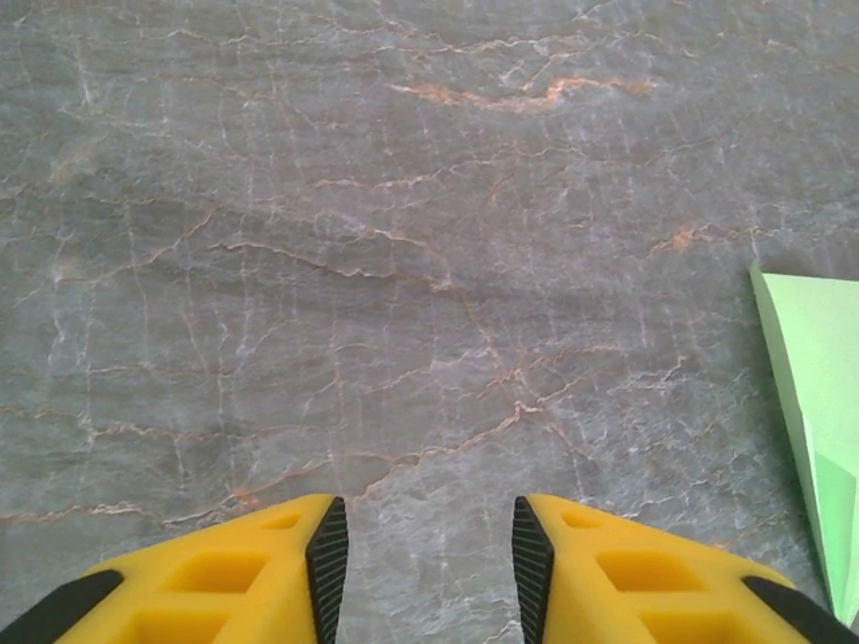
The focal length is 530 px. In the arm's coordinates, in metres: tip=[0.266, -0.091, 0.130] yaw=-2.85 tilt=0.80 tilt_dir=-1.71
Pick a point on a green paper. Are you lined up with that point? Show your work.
Green paper: at (810, 314)
Spot straight below the gripper: (308, 489)
Error right in the picture: about 0.275 m
Error up in the picture: about 0.090 m
Picture right, in the arm's axes = (cos(yaw), sin(yaw)) = (cos(-2.85), sin(-2.85)) = (-0.958, -0.287)
Picture up, in the arm's axes = (-sin(yaw), cos(yaw)) = (0.287, -0.958)
Move = error right * picture right + error up * picture up = 0.275 * (-0.958, -0.287) + 0.090 * (0.287, -0.958) = (-0.238, -0.165) m
Target = tip + move = (0.266, -0.091) + (-0.238, -0.165) = (0.028, -0.256) m
Length of the move = sqrt((-0.238)^2 + (-0.165)^2) = 0.290 m
Lined up (within 0.02 m)? 0.290 >= 0.02, so no
